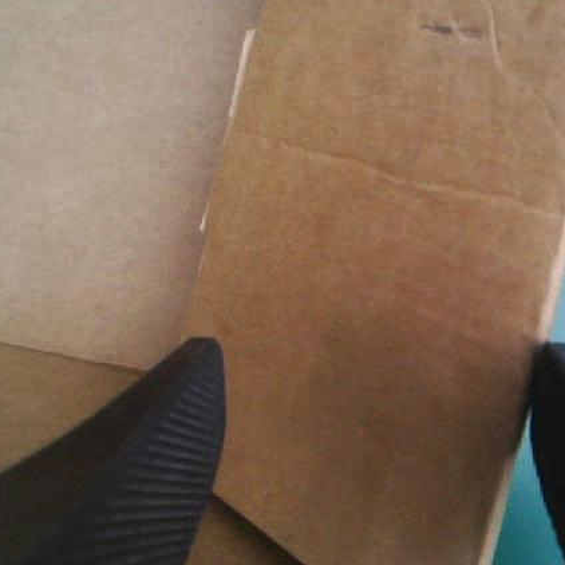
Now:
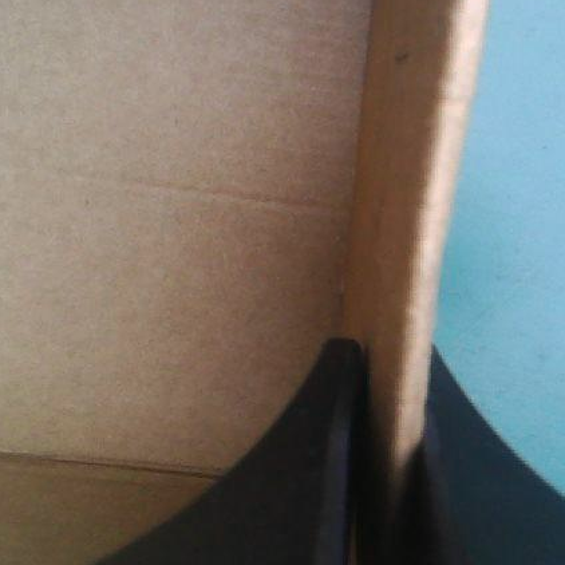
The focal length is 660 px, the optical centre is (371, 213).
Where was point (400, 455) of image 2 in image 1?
moved
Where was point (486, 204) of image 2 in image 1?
hidden
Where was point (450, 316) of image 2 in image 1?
hidden
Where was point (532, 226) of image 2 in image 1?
out of view
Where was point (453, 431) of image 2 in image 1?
on the gripper
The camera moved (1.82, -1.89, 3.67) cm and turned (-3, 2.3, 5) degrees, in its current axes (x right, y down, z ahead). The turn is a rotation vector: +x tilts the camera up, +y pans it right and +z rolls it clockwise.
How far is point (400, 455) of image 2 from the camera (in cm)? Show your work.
In image 1: it moved, so can't triangulate
Depth ≈ 9.0 cm
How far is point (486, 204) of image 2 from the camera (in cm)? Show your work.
In image 1: hidden, so can't triangulate
Depth ≈ 18.8 cm
